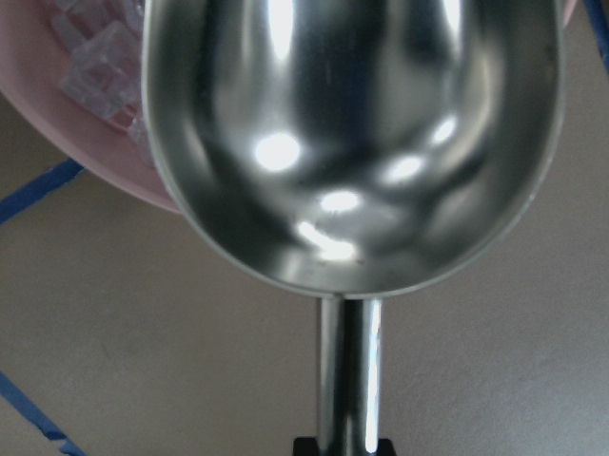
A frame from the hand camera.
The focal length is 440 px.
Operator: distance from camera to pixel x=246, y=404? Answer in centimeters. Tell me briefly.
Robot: By my estimate, pixel x=246, y=404 is 27.9 cm from the camera.
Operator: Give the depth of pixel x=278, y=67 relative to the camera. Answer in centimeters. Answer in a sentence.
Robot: Seen from the camera, pixel x=278, y=67 lies at a depth of 12.8 cm.
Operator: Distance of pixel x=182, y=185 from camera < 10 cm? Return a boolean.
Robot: false
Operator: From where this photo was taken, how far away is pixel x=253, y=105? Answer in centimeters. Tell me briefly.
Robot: The camera is separated from pixel x=253, y=105 by 12.7 cm.
